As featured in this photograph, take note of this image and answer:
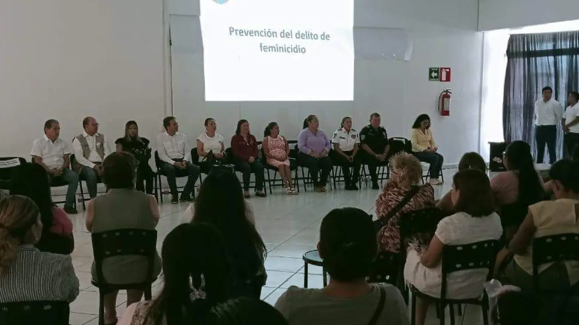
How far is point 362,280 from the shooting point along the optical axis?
1970 millimetres

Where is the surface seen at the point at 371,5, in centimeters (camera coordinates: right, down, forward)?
(149, -284, 1132)

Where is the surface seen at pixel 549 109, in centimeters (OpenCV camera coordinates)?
(467, -96, 1121)

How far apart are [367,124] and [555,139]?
3448mm

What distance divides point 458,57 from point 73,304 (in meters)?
9.81

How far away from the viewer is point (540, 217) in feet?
11.0

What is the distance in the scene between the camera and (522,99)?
12.4 meters

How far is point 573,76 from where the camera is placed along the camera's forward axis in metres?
11.4

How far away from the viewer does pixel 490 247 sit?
128 inches

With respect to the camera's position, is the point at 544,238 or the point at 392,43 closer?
the point at 544,238

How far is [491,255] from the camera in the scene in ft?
10.7

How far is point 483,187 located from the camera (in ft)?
10.5

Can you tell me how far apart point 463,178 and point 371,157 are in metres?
6.94

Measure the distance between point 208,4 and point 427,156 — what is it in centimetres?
433

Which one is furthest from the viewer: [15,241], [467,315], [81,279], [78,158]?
[78,158]

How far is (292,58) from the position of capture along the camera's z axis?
1051 cm

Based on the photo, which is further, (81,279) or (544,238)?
(81,279)

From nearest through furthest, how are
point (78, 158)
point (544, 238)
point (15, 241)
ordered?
point (15, 241), point (544, 238), point (78, 158)

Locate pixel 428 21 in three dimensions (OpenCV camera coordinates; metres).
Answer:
(2.65, -2.70, 11.94)

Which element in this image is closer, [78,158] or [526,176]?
[526,176]

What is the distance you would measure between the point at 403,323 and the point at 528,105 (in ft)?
36.9

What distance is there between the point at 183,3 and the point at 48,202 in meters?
6.80

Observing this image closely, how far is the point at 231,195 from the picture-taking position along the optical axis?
290 cm
